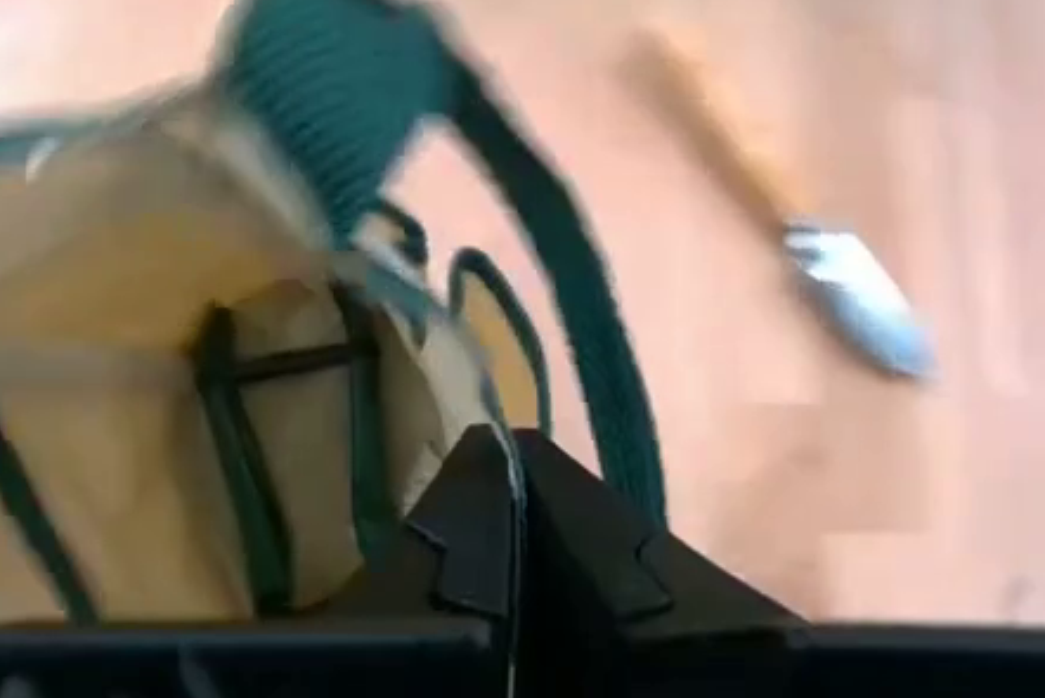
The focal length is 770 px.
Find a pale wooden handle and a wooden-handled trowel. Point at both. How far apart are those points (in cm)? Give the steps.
Pale wooden handle: at (708, 107), depth ≈ 30.7 cm
Wooden-handled trowel: at (859, 299), depth ≈ 30.4 cm
Offset in the image plane ≈ 9.7 cm
Depth offset = 30.7 − 30.4 = 0.3 cm
Total distance = √(offset in the image plane² + depth offset²) = √(9.7² + 0.3²) = 9.7 cm
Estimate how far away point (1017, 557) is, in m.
0.30
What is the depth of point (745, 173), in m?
0.30
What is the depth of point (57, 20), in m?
0.26
